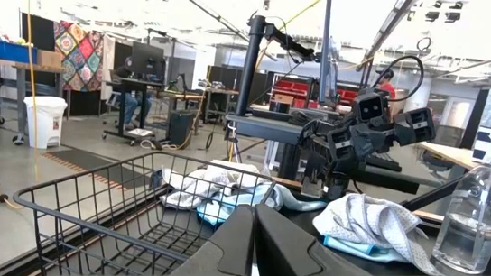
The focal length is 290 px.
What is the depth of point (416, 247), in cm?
51.2
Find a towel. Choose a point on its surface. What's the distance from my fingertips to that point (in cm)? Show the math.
Where the fingertips would meet: pixel (254, 216), depth ~ 11.0 cm
Towel: pixel (365, 220), depth ~ 52.7 cm
Ahead = object depth - fingertip depth = 52.7 - 11.0 = 41.7 cm
Right of the fingertips ~ 24.1 cm
Down from the fingertips ~ 8.2 cm
Total distance = sqrt(ahead**2 + right**2 + down**2) = sqrt(41.7**2 + 24.1**2 + 8.2**2) = 48.9 cm
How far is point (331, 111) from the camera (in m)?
1.120
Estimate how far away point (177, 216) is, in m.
0.550
